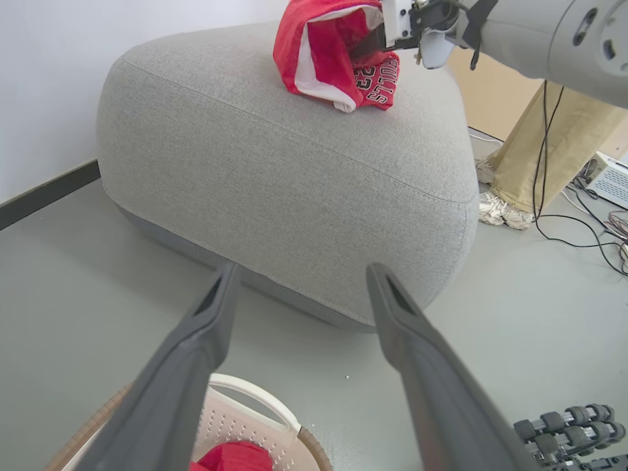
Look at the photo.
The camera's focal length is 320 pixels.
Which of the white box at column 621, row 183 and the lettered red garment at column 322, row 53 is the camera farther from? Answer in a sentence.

Of the white box at column 621, row 183 and the lettered red garment at column 322, row 53, the more distant from the viewpoint is the white box.

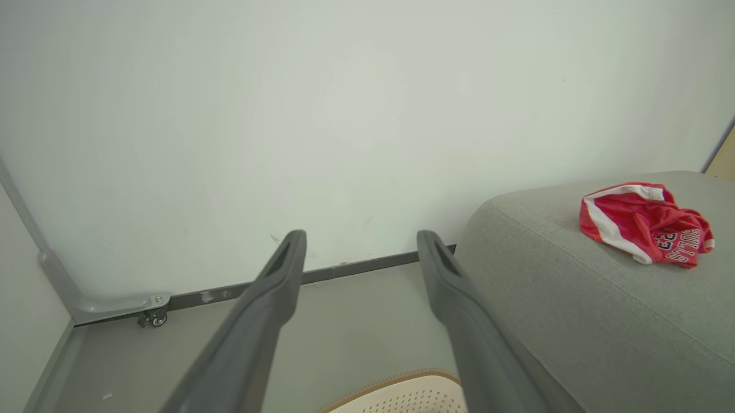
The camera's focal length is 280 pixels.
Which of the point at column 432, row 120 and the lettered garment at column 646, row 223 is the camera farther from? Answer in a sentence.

Of the point at column 432, row 120 and the lettered garment at column 646, row 223, the more distant from the viewpoint is the point at column 432, row 120.

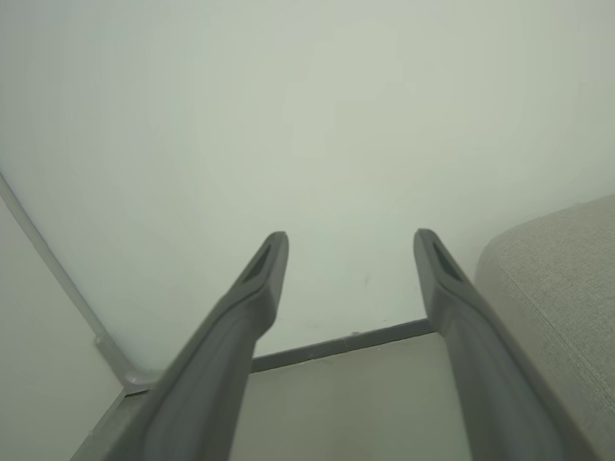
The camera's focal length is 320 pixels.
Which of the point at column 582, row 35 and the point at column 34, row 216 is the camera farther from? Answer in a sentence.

Of the point at column 582, row 35 and the point at column 34, row 216, the more distant from the viewpoint is the point at column 34, row 216.

